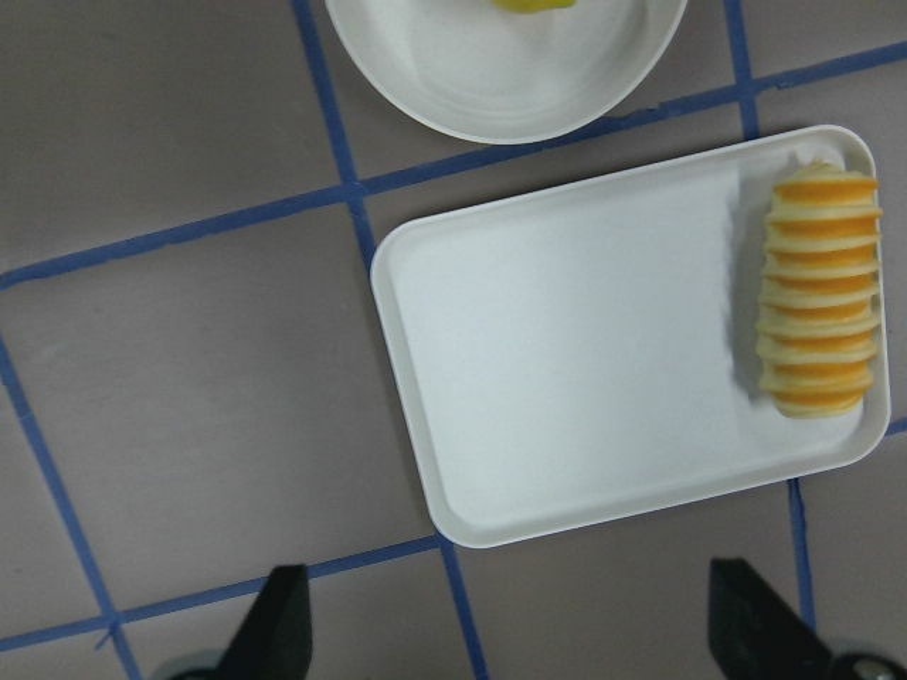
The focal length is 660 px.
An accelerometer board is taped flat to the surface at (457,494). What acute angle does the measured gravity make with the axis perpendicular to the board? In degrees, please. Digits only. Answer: 2
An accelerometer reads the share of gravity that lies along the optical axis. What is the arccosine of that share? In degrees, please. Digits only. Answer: 14
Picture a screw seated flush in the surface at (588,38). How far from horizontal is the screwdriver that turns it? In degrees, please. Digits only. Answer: 89
